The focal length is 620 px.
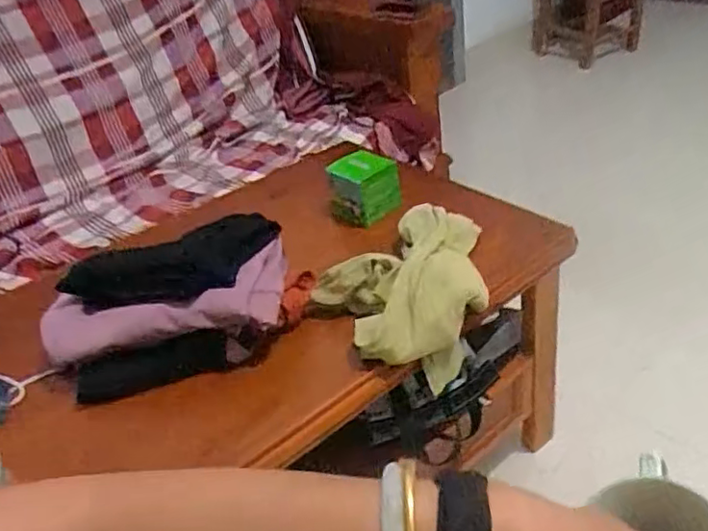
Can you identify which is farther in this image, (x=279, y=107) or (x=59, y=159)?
(x=279, y=107)

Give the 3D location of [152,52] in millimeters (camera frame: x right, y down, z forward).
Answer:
(-506, -541, 1664)

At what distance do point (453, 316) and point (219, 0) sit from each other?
1.197 metres

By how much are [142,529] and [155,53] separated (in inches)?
62.15

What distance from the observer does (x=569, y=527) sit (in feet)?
0.986

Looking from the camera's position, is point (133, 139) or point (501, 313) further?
point (133, 139)

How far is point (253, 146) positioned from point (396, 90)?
1.365 ft

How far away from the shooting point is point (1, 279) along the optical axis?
1.212m

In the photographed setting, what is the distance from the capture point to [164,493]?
304mm

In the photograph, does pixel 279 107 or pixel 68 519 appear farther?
pixel 279 107

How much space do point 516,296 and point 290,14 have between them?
110.5 centimetres

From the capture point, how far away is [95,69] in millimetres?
1632

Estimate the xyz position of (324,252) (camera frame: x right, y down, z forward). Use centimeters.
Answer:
(-4.9, -2.2, 116.1)

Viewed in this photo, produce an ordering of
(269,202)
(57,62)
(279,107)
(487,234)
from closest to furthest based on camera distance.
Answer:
1. (487,234)
2. (269,202)
3. (57,62)
4. (279,107)

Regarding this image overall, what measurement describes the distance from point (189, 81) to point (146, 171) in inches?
10.63

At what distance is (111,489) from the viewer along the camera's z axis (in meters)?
0.305

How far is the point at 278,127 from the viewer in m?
1.730

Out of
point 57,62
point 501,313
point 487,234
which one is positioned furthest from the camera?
point 57,62

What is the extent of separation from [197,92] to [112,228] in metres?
0.470

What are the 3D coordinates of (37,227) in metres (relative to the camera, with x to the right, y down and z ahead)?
(-0.683, -0.078, 1.418)

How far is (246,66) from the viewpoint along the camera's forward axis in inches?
73.51

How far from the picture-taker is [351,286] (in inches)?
34.16

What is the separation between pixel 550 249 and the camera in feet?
3.184
